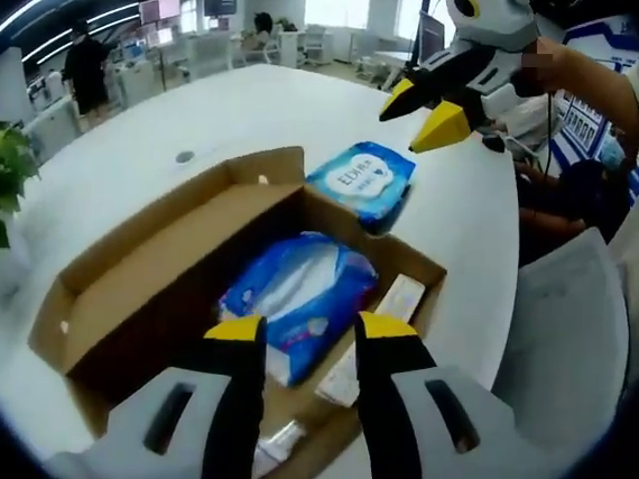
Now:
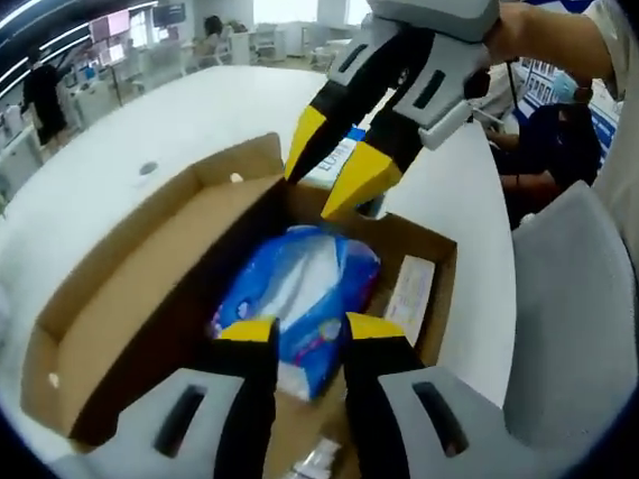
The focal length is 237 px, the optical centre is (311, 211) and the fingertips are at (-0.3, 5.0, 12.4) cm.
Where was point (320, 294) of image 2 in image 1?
[315, 294]
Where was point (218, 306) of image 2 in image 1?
[227, 289]
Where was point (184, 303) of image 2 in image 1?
[197, 281]
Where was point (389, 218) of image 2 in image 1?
[390, 238]
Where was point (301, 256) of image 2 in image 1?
[305, 259]
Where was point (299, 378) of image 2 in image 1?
[283, 364]
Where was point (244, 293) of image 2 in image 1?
[251, 282]
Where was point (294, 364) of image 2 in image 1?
[281, 350]
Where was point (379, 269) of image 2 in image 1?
[376, 282]
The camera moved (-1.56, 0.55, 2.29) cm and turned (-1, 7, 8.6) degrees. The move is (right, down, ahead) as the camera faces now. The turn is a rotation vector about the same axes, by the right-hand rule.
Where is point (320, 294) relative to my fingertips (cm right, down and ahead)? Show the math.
Same point in image 1: (315, 294)
Lens distortion: small
Corrected for the turn = (315, 294) rotated by (1, -7, -8.6) degrees = (298, 290)
Disparity in x = 298 - 320 = -22 px
Pixels from centre = 298 - 311 = -13 px
Depth = (focal length * move right - pixels from centre * move ahead) / disparity = (237 * (-1.56) - (-13) * 2.29) / (-22) = (-369.72 - (-29.77)) / (-22) = -339.95 / (-22) = 15.5 cm
Right of the camera ≈ 0.7 cm
Down from the camera ≈ 5.7 cm
From the fingertips = (right, down, depth) - fingertips = (0.7, 5.7, 15.5) - (-0.3, 5.0, 12.4) = (1.0, 0.7, 3.1) cm
Between the fingers? no
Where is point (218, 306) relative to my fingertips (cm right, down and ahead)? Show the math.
Same point in image 1: (227, 289)
Lens distortion: too large to triangulate
Estimated depth ≈ 16.0 cm
Right of the camera ≈ -7.1 cm
Down from the camera ≈ 7.3 cm
From the fingertips = (right, down, depth) - fingertips = (-7.1, 7.3, 16.0) - (-0.3, 5.0, 12.4) = (-6.8, 2.3, 3.6) cm
Between the fingers? no
